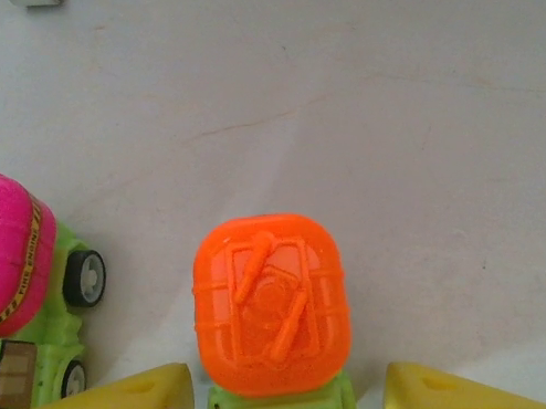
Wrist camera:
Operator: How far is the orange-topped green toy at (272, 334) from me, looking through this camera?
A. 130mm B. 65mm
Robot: B.
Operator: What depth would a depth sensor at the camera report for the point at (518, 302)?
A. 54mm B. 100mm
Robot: B.
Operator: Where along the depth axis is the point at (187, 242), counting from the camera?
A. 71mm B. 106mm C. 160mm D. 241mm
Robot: B.
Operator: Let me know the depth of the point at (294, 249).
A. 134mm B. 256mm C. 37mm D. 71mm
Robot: D.
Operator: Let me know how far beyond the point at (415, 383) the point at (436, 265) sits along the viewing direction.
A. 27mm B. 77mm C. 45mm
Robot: A.
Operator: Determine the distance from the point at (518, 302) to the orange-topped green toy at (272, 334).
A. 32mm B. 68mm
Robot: B.
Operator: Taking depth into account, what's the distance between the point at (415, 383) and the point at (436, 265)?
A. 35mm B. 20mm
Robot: A.
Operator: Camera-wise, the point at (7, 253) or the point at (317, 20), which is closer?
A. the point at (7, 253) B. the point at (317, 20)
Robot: A.
